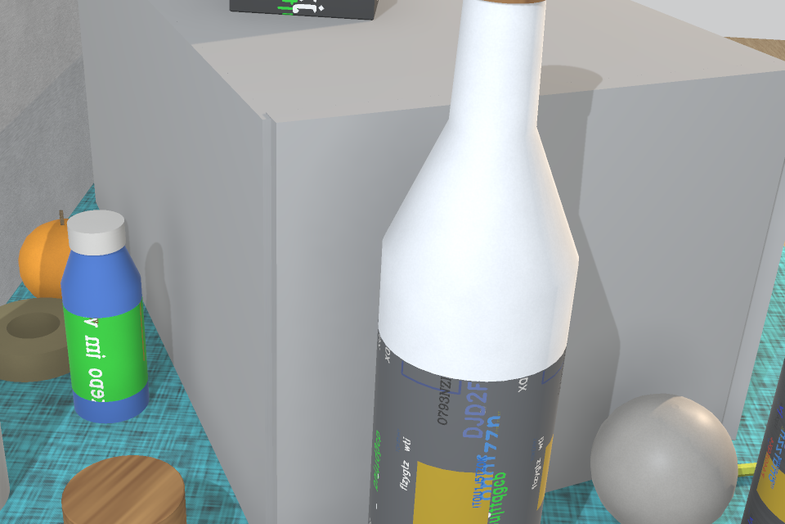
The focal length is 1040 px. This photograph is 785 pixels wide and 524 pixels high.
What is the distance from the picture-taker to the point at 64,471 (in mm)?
558

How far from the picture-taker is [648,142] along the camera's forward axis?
0.48 metres

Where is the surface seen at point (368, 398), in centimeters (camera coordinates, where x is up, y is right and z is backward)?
(-6.3, -1.1, -47.9)

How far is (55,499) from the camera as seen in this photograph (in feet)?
1.76

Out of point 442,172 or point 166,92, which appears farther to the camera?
point 166,92

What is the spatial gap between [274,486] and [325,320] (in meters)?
0.09

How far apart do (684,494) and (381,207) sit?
204 mm

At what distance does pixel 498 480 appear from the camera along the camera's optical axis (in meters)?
0.41

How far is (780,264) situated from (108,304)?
0.53m

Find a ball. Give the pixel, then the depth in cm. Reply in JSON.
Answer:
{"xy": [664, 463], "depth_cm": 49.4}

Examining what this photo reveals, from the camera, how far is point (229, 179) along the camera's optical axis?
0.46m

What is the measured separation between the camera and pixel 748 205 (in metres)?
0.53

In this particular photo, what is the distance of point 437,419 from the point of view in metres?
0.40

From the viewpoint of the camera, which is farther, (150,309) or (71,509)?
(150,309)

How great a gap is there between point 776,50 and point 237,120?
4979mm

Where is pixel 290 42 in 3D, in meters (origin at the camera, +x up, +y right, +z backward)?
(0.106, -0.049, -0.500)

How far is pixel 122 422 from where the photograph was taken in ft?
1.96

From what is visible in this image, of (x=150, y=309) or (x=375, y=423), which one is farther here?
(x=150, y=309)
